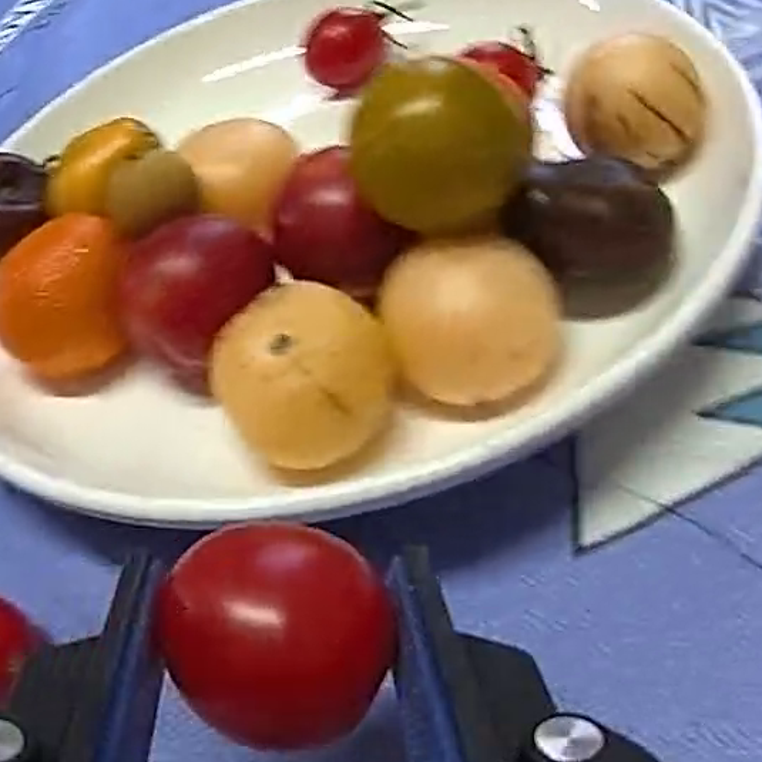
If a ripple spread out evenly in all directions from the camera, which object would it pass second, the red tomato at [277, 633] or the green-yellow tomato at [440, 145]?
Answer: the green-yellow tomato
If y counts upward from the bottom of the image, does min(y of the red tomato at [277, 633], y of the dark purple fruit at [597, 231]) equal the y of the red tomato at [277, 633]?
Answer: yes
Keeping the dark purple fruit at [597, 231] visible while masking the red tomato at [277, 633], from which side of the image should a card slide in: left or right?
Answer: left
If a cloth were dragged sideways across the view toward the right, which would be the final one it met, the red tomato at [277, 633] or the green-yellow tomato at [440, 145]?
Answer: the green-yellow tomato
If a tracker's offset is estimated x minus true x (rightward positive), and it put the estimate on the green-yellow tomato at [440, 145] when the truth was the dark purple fruit at [597, 231], is the offset negative or positive?
Answer: negative
